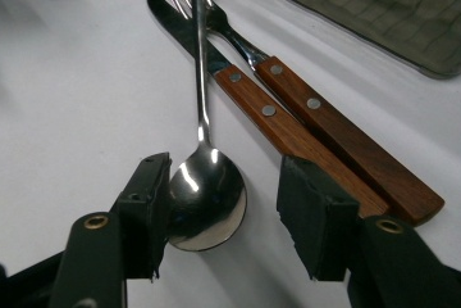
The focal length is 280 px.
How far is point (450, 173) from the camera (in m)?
0.113
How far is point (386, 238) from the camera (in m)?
0.060
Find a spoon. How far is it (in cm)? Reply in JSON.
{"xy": [208, 182], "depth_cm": 9.8}
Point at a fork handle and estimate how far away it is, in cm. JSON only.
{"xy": [416, 203], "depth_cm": 10.0}
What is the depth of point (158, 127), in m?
0.146
